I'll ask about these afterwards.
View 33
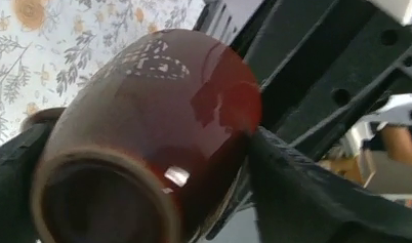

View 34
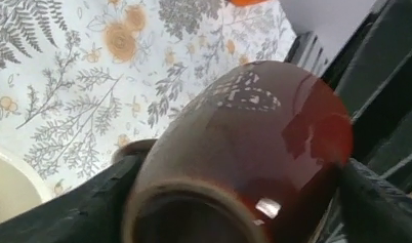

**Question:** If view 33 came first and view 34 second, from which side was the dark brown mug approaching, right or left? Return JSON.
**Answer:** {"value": "left"}

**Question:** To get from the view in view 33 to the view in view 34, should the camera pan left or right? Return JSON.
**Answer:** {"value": "left"}

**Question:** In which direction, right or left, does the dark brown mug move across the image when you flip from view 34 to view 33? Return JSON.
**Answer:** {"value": "left"}

